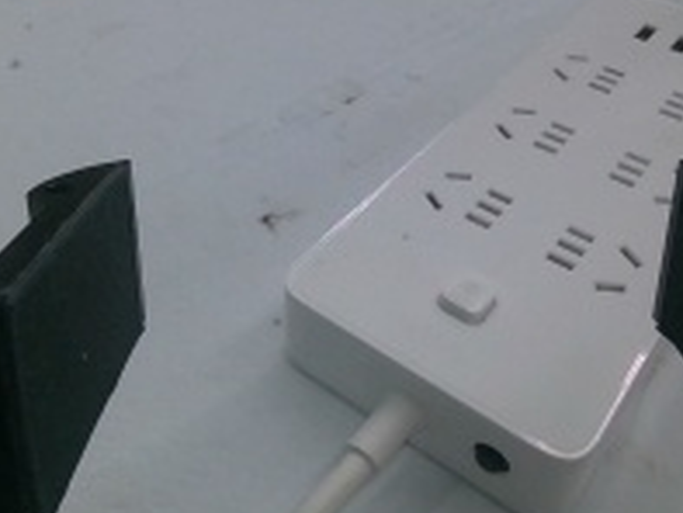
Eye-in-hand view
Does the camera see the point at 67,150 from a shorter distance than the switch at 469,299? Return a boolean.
false

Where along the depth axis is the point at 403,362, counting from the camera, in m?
0.179m

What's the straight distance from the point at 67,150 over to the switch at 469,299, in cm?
17.2cm

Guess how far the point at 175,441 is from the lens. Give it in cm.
19.8cm

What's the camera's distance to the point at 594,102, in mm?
252mm

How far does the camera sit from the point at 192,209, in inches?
10.2in

